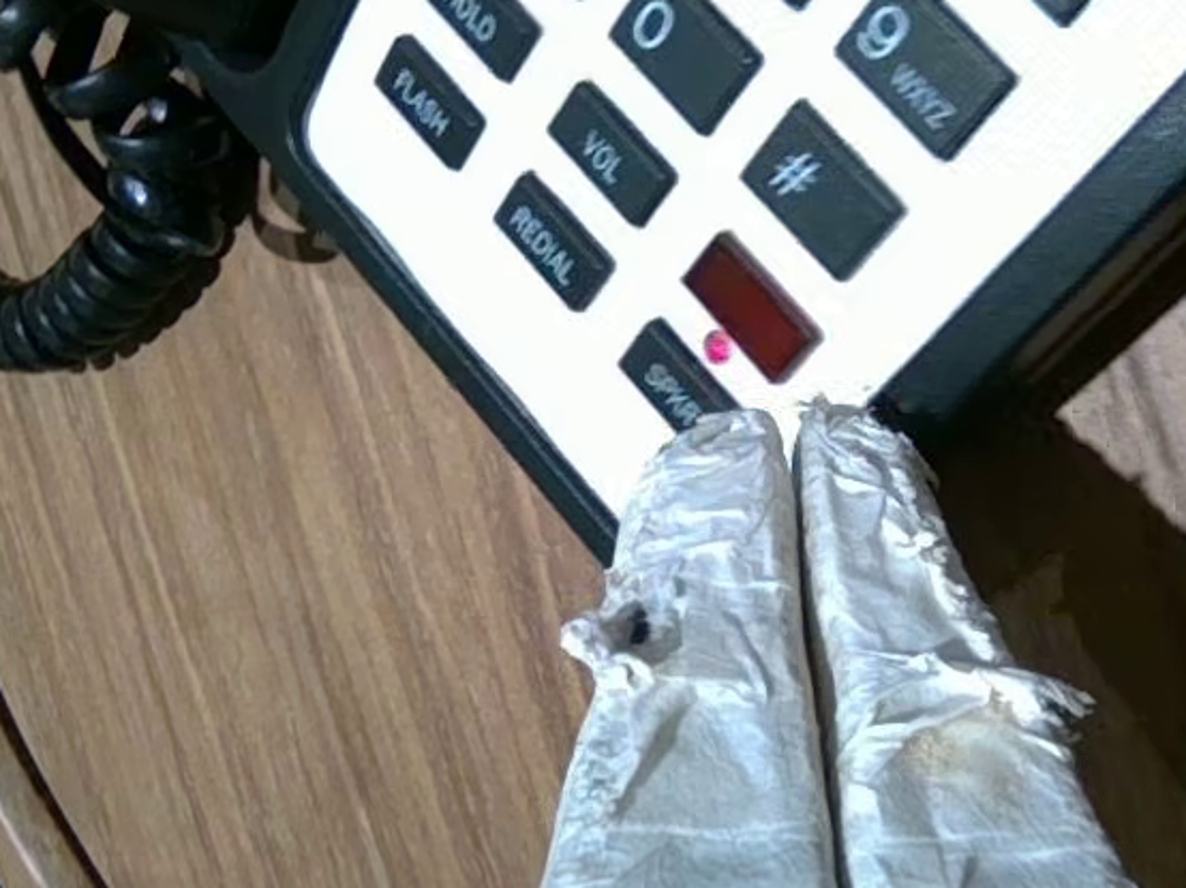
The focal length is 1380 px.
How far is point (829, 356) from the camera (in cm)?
13.7
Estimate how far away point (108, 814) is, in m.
0.264
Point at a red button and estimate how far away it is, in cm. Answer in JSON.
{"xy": [752, 304], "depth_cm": 13.9}
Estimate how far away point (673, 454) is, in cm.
11.0
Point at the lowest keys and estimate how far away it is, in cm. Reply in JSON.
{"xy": [686, 50], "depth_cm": 13.5}
